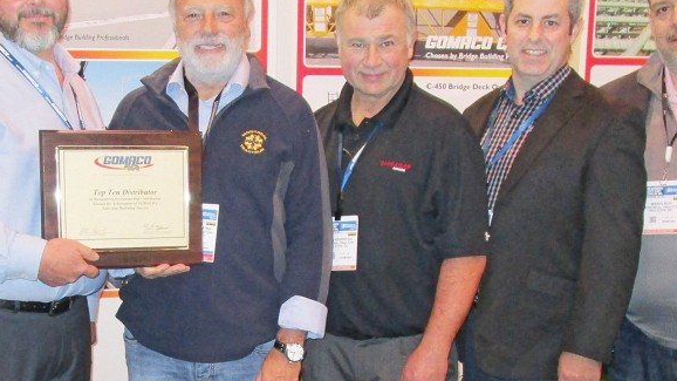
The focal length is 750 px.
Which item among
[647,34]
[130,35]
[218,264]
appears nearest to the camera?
[218,264]

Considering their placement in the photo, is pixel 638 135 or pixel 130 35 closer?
pixel 638 135

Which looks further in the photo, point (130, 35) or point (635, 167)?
point (130, 35)

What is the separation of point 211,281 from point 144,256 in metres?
0.23

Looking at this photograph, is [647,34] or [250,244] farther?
[647,34]

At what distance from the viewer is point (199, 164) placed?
6.98ft

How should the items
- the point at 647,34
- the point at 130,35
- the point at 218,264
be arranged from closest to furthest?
the point at 218,264, the point at 130,35, the point at 647,34

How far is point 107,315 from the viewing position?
11.3ft

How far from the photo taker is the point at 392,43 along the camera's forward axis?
7.65 feet

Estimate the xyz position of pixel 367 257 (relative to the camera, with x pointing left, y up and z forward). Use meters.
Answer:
(-0.09, -0.21, 2.33)

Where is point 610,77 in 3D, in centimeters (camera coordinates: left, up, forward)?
(-142, 59, 411)

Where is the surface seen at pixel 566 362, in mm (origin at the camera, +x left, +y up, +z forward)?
(-688, -524, 2319)

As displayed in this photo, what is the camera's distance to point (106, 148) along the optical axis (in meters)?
2.02

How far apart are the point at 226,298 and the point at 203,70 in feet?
2.24

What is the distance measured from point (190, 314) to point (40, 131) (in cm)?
68

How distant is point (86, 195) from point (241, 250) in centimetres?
48

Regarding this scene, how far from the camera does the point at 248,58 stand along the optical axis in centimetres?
236

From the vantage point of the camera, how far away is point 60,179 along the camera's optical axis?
196 centimetres

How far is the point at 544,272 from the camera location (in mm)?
2343

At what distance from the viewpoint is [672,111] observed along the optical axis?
2509 millimetres

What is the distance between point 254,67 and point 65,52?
0.60m

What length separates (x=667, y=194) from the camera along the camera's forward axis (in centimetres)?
243

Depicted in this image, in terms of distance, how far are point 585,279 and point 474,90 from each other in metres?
1.73
